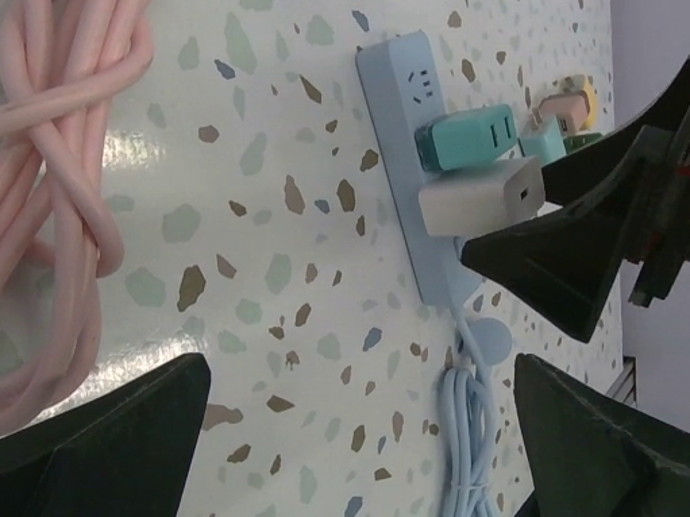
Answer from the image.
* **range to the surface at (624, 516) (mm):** 78
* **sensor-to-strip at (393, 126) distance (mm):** 315
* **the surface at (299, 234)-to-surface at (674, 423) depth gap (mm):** 480
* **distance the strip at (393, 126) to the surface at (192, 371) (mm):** 218
